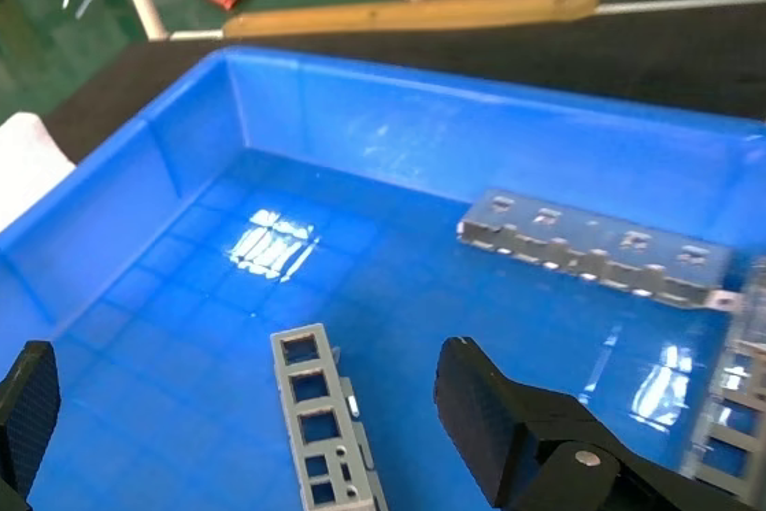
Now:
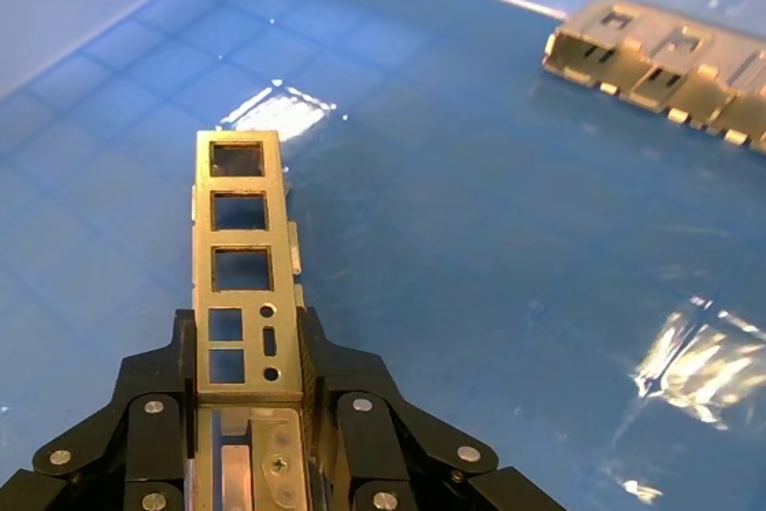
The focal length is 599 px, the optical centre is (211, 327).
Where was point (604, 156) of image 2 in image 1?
[511, 300]
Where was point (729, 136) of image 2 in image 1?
[584, 276]
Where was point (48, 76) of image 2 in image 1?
[118, 287]
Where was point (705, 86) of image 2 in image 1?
[560, 251]
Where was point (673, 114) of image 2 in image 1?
[548, 265]
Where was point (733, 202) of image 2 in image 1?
[596, 321]
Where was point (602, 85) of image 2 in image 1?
[500, 249]
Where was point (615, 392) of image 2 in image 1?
hidden
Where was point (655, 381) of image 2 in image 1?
hidden
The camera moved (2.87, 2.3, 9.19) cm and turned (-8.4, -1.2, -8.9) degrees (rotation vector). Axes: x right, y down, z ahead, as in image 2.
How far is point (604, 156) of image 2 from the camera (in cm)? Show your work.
In image 1: (511, 300)
Lens distortion: small
Without the rotation = (511, 300) rotated by (8.4, 1.2, 8.9) degrees = (538, 260)
Shift in y = 260 - 156 = 104 px
Pixels from centre = 260 - 327 = -67 px
Depth = (focal length * move down - pixels from centre * move ahead) / shift = (599 * 2.3 - (-67) * 9.19) / 104 = (1377.7 - (-615.73)) / 104 = 1993.43 / 104 = 19.2 cm
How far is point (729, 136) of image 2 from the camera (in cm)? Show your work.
In image 1: (584, 276)
Lens distortion: small
Without the rotation = (584, 276) rotated by (8.4, 1.2, 8.9) degrees = (618, 247)
Shift in x = 618 - 729 = -111 px
Pixels from centre = 618 - 211 = 407 px
Depth = (focal length * move right - pixels from centre * move ahead) / shift = (599 * 2.87 - 407 * 9.19) / (-111) = (1719.13 - 3740.33) / (-111) = -2021.2 / (-111) = 18.2 cm
